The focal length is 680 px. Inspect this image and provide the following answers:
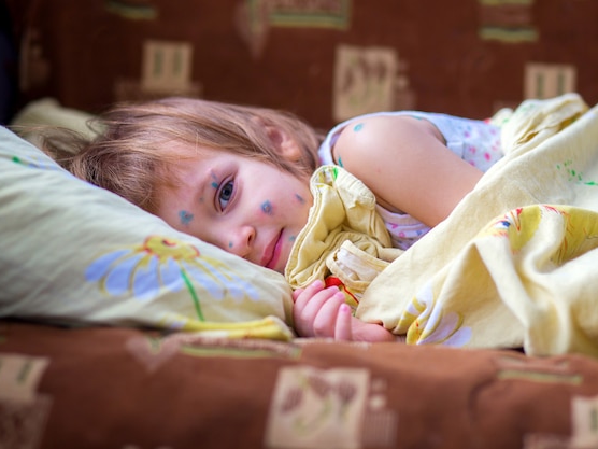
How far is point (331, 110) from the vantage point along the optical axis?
4.99 feet

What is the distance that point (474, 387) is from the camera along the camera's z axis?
56 cm

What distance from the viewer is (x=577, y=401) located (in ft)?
1.76

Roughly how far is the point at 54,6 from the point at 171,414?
3.91 ft

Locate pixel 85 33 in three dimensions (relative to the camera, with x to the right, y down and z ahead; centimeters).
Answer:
(-47, -42, 149)

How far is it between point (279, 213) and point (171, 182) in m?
0.15

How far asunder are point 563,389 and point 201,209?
0.52 m

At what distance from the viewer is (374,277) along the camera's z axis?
2.85 ft

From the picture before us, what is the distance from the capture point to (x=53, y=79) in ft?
4.97

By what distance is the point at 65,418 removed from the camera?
0.55 m

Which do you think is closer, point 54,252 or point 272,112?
point 54,252

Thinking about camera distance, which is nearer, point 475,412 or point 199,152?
point 475,412

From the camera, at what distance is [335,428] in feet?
1.75

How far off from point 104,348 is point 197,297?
0.12m

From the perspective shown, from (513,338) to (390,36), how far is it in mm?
953

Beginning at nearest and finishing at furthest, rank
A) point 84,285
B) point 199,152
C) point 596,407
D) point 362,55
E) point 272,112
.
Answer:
point 596,407
point 84,285
point 199,152
point 272,112
point 362,55

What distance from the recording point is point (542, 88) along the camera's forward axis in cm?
148

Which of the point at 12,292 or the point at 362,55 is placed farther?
the point at 362,55

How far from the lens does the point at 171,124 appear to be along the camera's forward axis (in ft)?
3.30

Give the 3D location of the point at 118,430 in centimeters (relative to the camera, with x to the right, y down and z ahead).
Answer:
(-14, 16, 54)

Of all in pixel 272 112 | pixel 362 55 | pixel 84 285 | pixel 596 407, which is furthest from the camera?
pixel 362 55

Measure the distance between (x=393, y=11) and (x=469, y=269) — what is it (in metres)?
0.93

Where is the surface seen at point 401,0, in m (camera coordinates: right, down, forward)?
(0.22, -0.49, 1.49)
